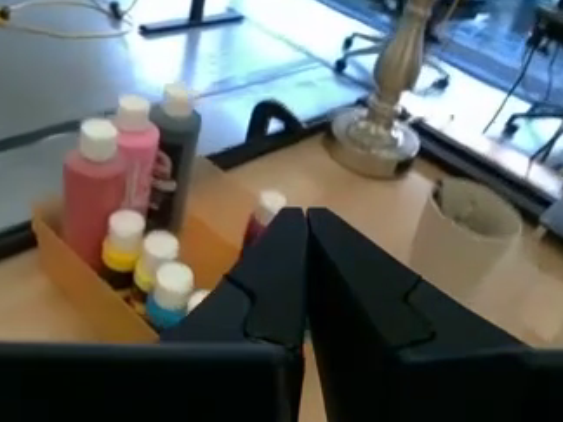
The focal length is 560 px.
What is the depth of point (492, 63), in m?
3.374
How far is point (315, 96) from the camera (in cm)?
284.5
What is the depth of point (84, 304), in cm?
46.0
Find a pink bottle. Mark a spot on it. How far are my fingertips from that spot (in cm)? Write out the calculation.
Where the fingertips would meet: pixel (300, 232), depth: about 11.0 cm
Pink bottle: pixel (94, 172), depth: about 42.5 cm
Forward = object depth - fingertip depth = 42.5 - 11.0 = 31.5 cm
Right of the fingertips: about -12.6 cm
Down from the fingertips: about 1.0 cm
Total distance = sqrt(forward^2 + right^2 + down^2) = sqrt(31.5^2 + (-12.6)^2 + 1.0^2) = 33.9 cm
